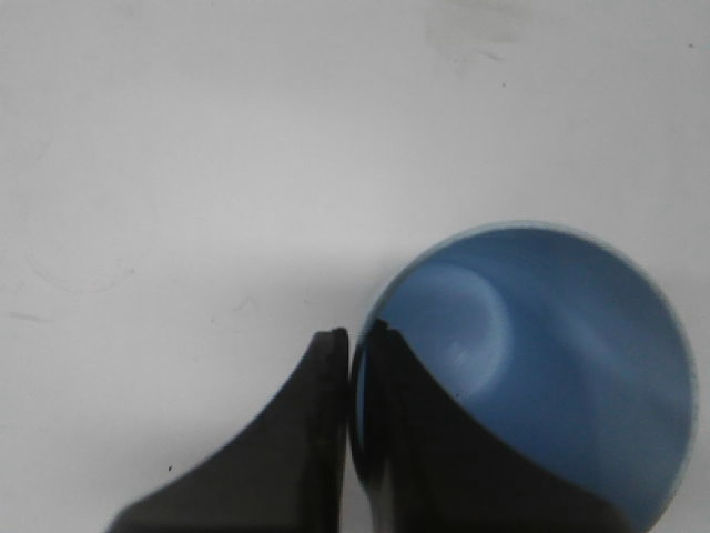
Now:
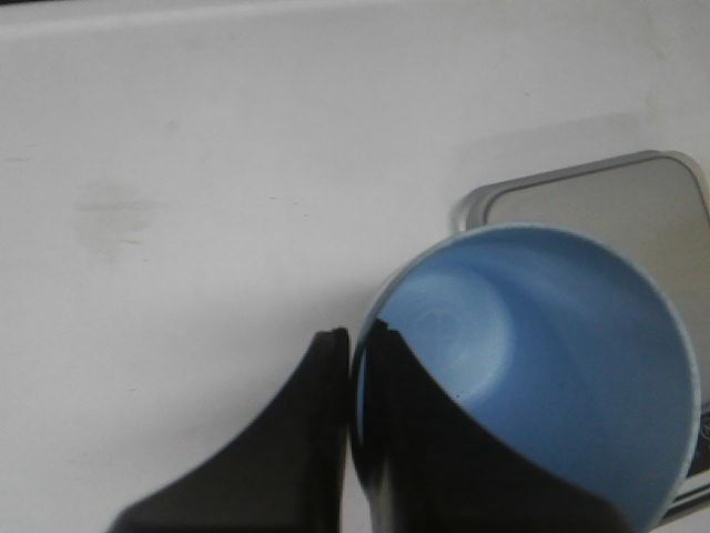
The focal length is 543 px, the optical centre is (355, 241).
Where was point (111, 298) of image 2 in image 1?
[452, 122]
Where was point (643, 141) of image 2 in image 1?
out of view
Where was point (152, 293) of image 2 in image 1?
[505, 131]
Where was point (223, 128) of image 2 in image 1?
out of view
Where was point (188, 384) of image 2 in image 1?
hidden
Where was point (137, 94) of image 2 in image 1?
out of view
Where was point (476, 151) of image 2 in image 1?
out of view
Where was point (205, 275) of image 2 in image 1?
[580, 128]
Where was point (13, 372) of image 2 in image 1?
[317, 180]
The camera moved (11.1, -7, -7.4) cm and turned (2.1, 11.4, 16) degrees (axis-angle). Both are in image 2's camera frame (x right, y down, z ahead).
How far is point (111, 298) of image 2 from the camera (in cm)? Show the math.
Same point in image 1: (452, 122)
Lens distortion: small
With the camera's turn undone = (452, 122) rotated by (-2.1, -11.4, -16) degrees = (311, 137)
Shift in x = 311 - 111 = 200 px
Pixels from centre = 311 - 355 = -44 px
Depth = (focal length * move right - pixels from centre * move ahead) / shift = (543 * 11.1 - (-44) * (-7.4)) / 200 = (6027.3 - 325.6) / 200 = 5701.7 / 200 = 28.5 cm
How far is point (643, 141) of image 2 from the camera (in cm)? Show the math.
Same point in image 1: out of view, so can't triangulate
Depth ~ 35.5 cm
